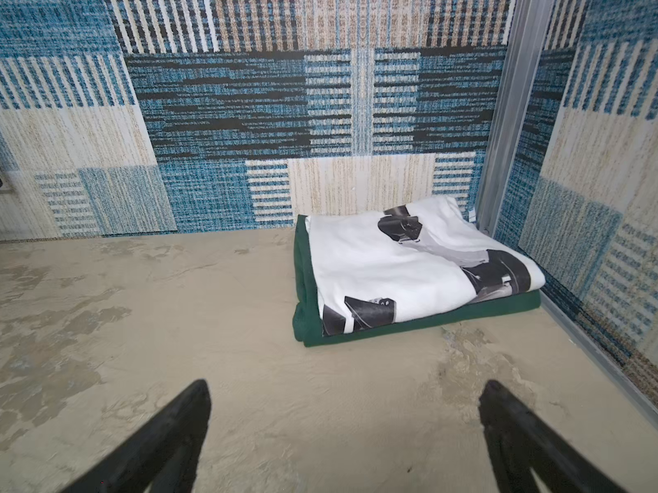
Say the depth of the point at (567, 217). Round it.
13 in
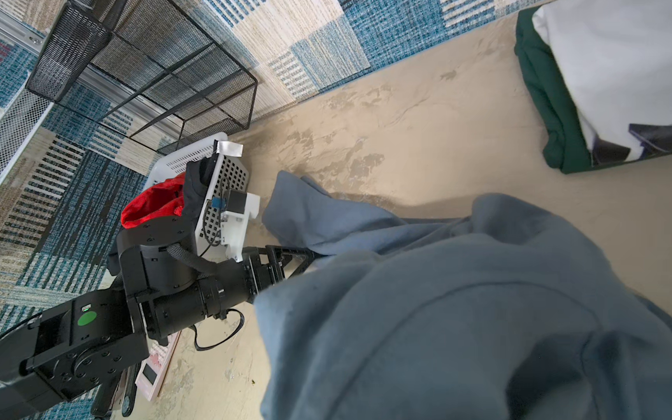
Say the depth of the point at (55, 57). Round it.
15 in
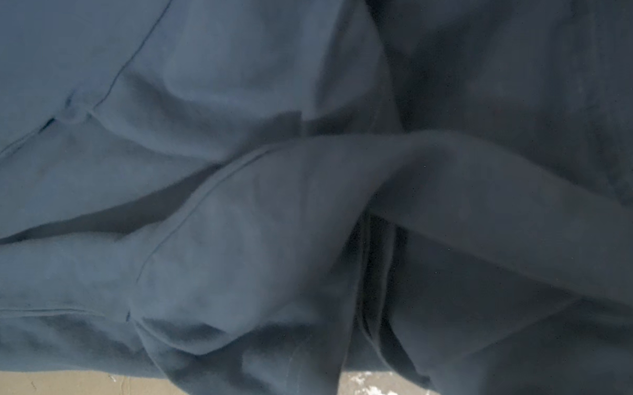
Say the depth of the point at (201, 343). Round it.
6 in
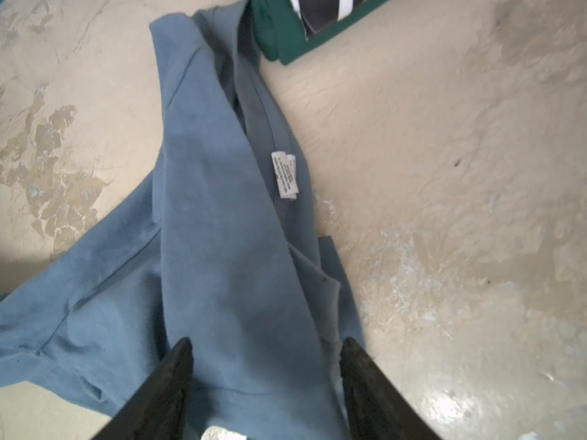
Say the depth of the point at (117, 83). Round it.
8 in
